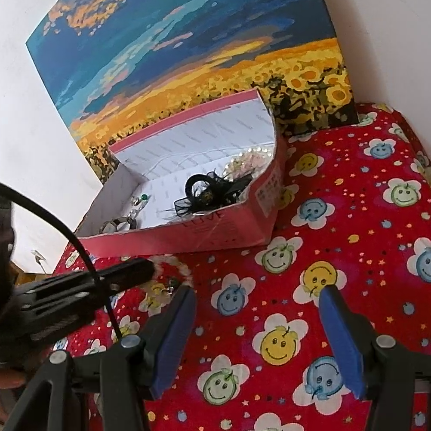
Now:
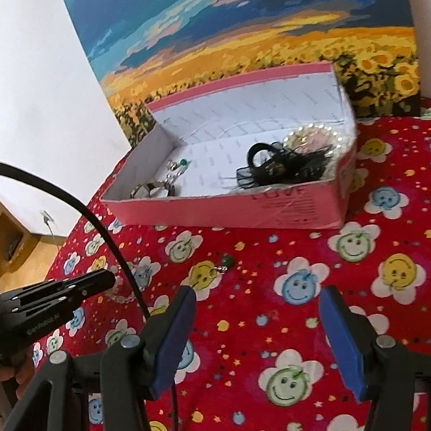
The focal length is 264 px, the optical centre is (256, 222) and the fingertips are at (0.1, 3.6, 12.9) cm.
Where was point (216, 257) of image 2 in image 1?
[166, 279]
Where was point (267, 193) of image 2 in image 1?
[194, 220]
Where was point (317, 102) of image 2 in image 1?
[251, 127]
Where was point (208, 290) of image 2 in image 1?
[160, 308]
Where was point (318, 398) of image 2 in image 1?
[245, 398]
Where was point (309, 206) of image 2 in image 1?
[231, 227]
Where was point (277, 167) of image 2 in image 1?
[207, 195]
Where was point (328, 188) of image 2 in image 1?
[243, 209]
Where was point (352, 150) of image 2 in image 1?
[270, 170]
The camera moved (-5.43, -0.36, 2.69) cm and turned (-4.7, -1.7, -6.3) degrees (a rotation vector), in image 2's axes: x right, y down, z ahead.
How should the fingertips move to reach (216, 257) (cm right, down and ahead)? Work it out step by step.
In image 1: (166, 279)
Lens distortion: too large to triangulate
Depth: about 23.8 cm
Right of the camera = (x - centre x) * depth / focal length = (216 - 256) * 23.8 / 264 = -3.6 cm
Down from the camera = (y - centre y) * depth / focal length = (257 - 222) * 23.8 / 264 = 3.2 cm
From the fingertips = (right, down, depth) - fingertips = (-3.6, 3.2, 23.8) - (0.1, 3.6, 12.9) = (-3.7, -0.4, 10.9) cm
Between the fingers? no
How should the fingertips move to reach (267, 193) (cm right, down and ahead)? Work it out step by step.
In image 1: (194, 220)
Lens distortion: small
Without the rotation = (194, 220) rotated by (4.7, 1.7, 6.3) degrees = (204, 192)
Parallax in x = 204 - 267 = -63 px
Pixels from centre = 204 - 256 = -52 px
Depth = (focal length * move right - pixels from centre * move ahead) / parallax = (264 * (-5.43) - (-52) * 2.69) / (-63) = (-1433.52 - (-139.88)) / (-63) = -1293.64 / (-63) = 20.5 cm
Right of the camera = (x - centre x) * depth / focal length = (267 - 256) * 20.5 / 264 = 0.9 cm
Down from the camera = (y - centre y) * depth / focal length = (193 - 222) * 20.5 / 264 = -2.3 cm
From the fingertips = (right, down, depth) - fingertips = (0.9, -2.3, 20.5) - (0.1, 3.6, 12.9) = (0.8, -5.9, 7.6) cm
Between the fingers? no
